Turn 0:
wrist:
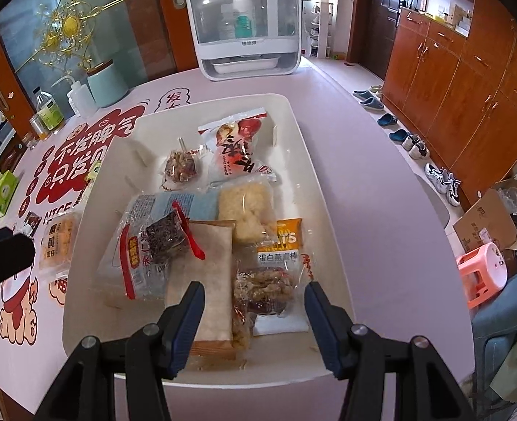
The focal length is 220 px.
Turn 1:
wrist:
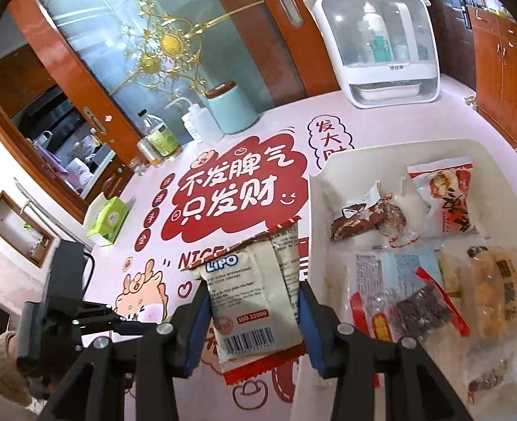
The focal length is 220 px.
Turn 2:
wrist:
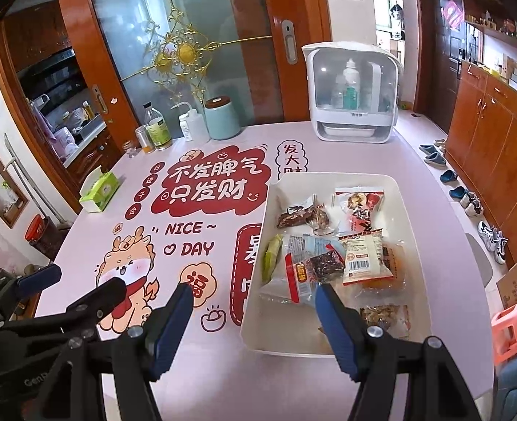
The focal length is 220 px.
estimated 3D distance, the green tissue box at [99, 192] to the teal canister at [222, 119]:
18.1 inches
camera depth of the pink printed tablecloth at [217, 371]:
10.4 inches
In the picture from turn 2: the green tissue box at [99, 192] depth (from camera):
22.6 inches
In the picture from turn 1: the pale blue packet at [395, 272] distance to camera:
6.9 inches
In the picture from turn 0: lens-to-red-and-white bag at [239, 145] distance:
10.1 inches
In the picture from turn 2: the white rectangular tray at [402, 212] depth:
12.6 inches
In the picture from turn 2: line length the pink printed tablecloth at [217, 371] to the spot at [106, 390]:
9.4 inches
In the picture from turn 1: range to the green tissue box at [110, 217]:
20.8 inches
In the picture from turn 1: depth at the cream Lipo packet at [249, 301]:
4.2 inches
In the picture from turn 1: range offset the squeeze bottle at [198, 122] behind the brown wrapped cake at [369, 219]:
13.5 inches
